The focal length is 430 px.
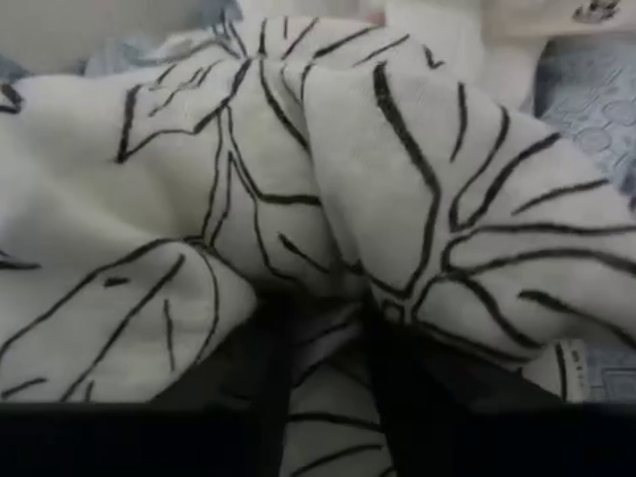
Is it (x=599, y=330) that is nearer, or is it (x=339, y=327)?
(x=599, y=330)

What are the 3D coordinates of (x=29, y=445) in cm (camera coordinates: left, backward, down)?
(2.4, -3.4, 1.7)

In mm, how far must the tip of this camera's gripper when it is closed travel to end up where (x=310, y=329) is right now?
12

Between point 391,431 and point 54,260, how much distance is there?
0.246 feet

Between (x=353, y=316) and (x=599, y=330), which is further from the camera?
(x=353, y=316)

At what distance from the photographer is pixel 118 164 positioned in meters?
0.09

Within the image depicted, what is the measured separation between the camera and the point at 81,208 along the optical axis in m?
0.08

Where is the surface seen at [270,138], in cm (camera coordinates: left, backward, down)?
(1.0, -9.2, -2.1)

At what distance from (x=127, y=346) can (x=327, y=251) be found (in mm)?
45

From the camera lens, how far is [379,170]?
8.3 centimetres

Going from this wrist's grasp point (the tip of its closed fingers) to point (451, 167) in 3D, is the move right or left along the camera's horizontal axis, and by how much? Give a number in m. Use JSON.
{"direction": "right", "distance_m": 0.022}

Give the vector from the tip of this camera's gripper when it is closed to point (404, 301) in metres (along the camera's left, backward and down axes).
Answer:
(-0.014, 0.026, -0.008)

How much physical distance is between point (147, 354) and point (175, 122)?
0.05 meters

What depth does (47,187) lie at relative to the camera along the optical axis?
79 millimetres

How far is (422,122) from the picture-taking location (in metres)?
0.08

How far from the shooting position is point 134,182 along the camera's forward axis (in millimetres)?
86

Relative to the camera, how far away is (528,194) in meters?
0.08

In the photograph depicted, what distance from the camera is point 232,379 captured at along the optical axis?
0.06 metres

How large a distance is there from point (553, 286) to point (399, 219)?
28mm

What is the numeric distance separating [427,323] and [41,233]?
0.07 m

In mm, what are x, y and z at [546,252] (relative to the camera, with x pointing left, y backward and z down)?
(-40, -77, 2)

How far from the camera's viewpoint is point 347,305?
10.0 centimetres

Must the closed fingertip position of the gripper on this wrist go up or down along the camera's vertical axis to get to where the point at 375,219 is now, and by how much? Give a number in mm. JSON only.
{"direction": "up", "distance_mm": 24}

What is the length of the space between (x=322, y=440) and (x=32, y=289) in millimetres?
70
